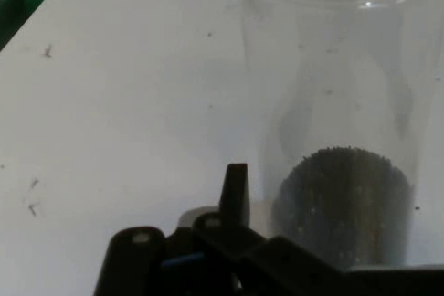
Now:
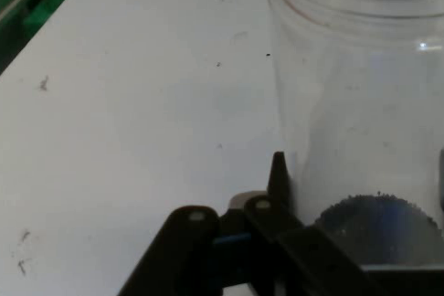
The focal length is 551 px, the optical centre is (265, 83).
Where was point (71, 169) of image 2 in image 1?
[75, 127]
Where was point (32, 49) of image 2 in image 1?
[35, 20]
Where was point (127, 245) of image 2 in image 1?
[126, 191]
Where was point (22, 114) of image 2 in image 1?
[28, 79]
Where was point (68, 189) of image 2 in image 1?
[72, 144]
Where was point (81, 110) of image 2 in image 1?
[83, 75]
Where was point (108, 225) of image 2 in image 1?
[109, 174]
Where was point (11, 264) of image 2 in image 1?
[22, 208]
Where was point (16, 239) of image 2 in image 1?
[26, 187]
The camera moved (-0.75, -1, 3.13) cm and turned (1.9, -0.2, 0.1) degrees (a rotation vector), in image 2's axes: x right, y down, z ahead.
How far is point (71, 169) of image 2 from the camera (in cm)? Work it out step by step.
Same point in image 1: (75, 127)
Lens distortion: small
Without the rotation = (75, 127) rotated by (-1.9, 0.2, -0.1) degrees = (77, 146)
Shift in y = 146 - 169 = -23 px
Pixels from centre = 146 - 83 = 63 px
Depth = (focal length · move down - pixels from centre · move ahead) / shift = (551 · (-1) - 63 · 3.13) / (-23) = (-551 - 197.19) / (-23) = -748.19 / (-23) = 32.5 cm
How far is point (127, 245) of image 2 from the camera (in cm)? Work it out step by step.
Same point in image 1: (126, 191)
Lens distortion: small
Without the rotation = (126, 191) rotated by (-1.9, 0.2, -0.1) degrees = (127, 210)
Shift in y = 210 - 245 = -35 px
Pixels from centre = 210 - 83 = 127 px
Depth = (focal length · move down - pixels from centre · move ahead) / shift = (551 · (-1) - 127 · 3.13) / (-35) = (-551 - 397.51) / (-35) = -948.51 / (-35) = 27.1 cm
